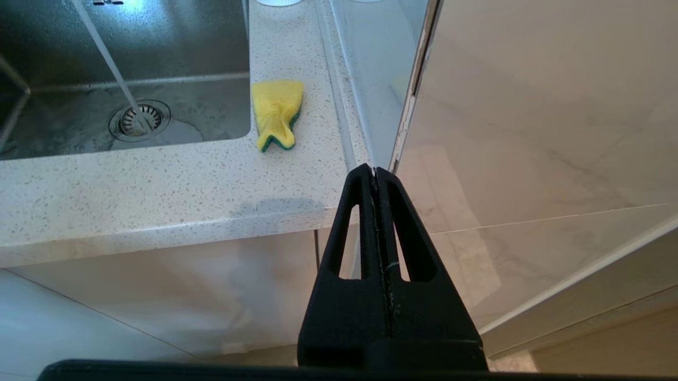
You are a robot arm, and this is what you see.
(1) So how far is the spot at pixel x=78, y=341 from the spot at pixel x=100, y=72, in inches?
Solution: 20.0 inches
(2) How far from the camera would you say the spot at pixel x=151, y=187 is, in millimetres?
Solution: 334 millimetres
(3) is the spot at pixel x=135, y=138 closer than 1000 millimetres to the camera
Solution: yes
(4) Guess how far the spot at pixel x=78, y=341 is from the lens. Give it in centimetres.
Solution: 55.8 centimetres
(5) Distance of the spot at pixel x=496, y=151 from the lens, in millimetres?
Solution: 238 millimetres
